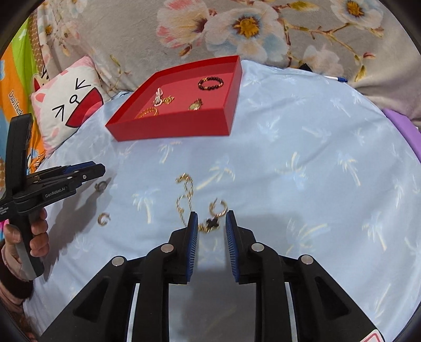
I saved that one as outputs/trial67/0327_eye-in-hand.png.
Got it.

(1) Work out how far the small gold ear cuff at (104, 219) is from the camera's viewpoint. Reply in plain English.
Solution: The small gold ear cuff at (104, 219) has a depth from the camera of 0.174m.
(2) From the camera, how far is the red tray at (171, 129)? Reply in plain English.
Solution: The distance between the camera and the red tray at (171, 129) comes out to 0.237m.
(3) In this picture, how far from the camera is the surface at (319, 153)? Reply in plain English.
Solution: The surface at (319, 153) has a depth from the camera of 0.177m.
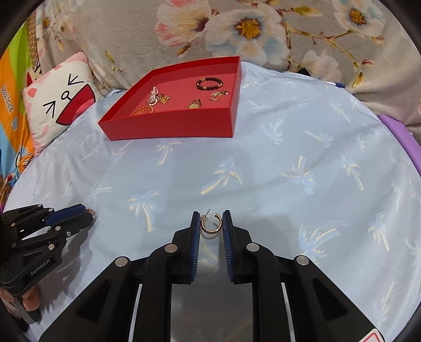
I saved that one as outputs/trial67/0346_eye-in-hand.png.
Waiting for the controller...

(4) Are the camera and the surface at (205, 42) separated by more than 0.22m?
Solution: Yes.
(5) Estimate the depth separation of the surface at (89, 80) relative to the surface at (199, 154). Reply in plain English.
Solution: The surface at (89, 80) is farther from the camera than the surface at (199, 154) by 0.221m.
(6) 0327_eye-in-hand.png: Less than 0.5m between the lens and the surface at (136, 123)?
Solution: Yes.
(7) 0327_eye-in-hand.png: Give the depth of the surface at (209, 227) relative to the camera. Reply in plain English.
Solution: The camera depth at the surface at (209, 227) is 0.147m.
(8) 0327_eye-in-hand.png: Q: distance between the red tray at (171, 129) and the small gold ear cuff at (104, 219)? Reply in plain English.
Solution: The red tray at (171, 129) and the small gold ear cuff at (104, 219) are 0.163m apart.
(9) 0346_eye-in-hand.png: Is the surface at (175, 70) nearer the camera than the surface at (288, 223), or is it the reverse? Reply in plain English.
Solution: Looking at the surface at (175, 70) and the surface at (288, 223), what sits nearer the lens is the surface at (288, 223).
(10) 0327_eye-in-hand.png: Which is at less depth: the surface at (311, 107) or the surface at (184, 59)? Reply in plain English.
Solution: Comparing the surface at (311, 107) with the surface at (184, 59), the nearer to the camera is the surface at (311, 107).
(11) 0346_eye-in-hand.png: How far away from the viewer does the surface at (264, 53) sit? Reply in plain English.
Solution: The z-distance from the camera to the surface at (264, 53) is 0.330m.
